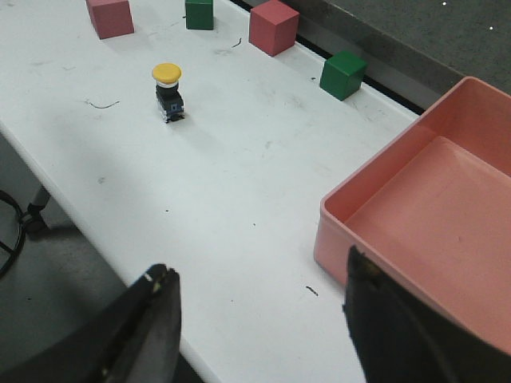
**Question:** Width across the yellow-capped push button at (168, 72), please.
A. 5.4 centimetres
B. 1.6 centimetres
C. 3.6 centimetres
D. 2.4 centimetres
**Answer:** C. 3.6 centimetres

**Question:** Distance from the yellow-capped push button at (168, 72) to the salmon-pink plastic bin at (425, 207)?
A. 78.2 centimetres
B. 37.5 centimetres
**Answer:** B. 37.5 centimetres

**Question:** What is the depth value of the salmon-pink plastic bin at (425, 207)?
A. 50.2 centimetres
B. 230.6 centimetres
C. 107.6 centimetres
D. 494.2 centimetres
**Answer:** A. 50.2 centimetres

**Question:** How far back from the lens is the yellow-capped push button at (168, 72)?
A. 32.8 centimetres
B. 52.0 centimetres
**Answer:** B. 52.0 centimetres

